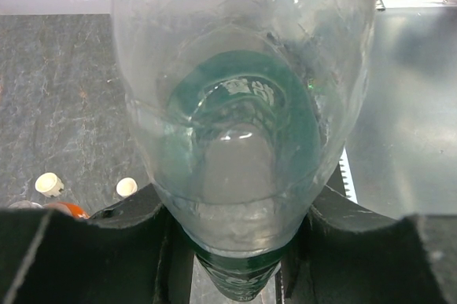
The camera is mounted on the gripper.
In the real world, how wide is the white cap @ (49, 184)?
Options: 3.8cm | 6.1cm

3.8cm

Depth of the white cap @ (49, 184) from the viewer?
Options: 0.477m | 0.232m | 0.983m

0.477m

